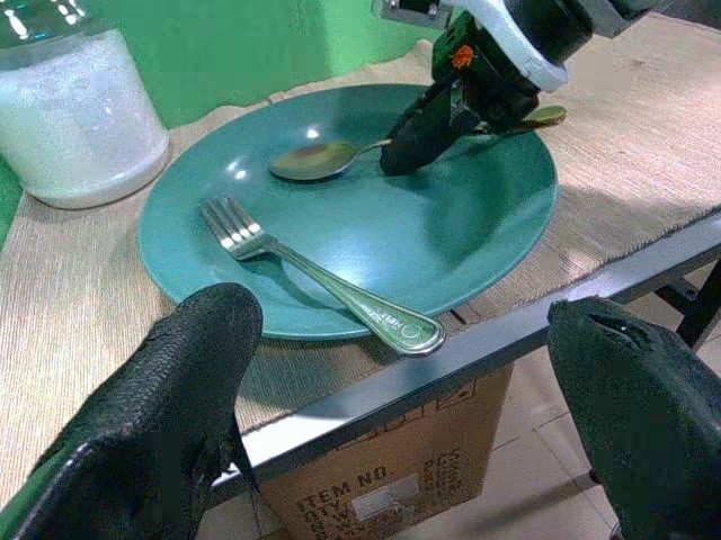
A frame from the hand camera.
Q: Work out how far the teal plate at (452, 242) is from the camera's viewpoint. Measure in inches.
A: It's about 9.9in away.
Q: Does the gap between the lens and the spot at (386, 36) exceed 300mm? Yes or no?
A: Yes.
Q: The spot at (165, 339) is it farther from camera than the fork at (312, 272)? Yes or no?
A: No.
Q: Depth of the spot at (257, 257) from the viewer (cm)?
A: 26.1cm or so.
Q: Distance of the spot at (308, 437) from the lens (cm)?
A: Looks like 19.9cm.
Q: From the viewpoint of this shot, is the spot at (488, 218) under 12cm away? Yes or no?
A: No.
